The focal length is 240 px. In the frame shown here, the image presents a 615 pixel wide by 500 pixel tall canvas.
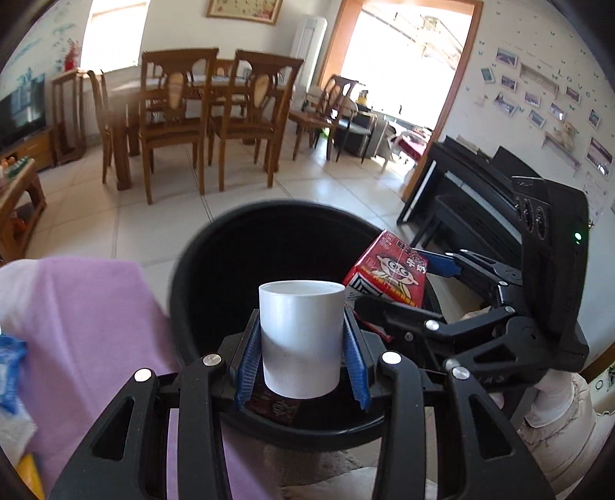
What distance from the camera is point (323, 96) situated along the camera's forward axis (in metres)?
2.25

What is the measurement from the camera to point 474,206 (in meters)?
1.35

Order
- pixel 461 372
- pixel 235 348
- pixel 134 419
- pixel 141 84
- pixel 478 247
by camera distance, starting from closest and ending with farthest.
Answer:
pixel 134 419, pixel 461 372, pixel 235 348, pixel 141 84, pixel 478 247

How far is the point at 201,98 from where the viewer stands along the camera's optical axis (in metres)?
1.09

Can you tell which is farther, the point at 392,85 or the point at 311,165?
the point at 392,85

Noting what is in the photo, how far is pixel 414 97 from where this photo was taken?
299.9 centimetres

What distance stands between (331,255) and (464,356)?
0.24m

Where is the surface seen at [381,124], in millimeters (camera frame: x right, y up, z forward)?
(1003, 1667, 2564)

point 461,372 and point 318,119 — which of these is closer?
point 461,372

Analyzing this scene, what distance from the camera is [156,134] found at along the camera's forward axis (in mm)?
1085

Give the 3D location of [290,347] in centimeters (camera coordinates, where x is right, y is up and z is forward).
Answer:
(-0.5, -3.9, 9.5)

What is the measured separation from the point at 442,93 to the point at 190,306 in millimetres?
4200

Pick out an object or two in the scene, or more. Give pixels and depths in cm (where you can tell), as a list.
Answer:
- blue packet (9, 369)
- black trash bin (230, 246): 24.7 cm
- carton (386, 277): 14.1 cm

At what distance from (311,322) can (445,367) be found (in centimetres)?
6.1

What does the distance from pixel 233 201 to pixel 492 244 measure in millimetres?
1655

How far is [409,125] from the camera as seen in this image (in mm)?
3153

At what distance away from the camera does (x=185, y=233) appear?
1.22 m

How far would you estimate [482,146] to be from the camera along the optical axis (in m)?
1.31
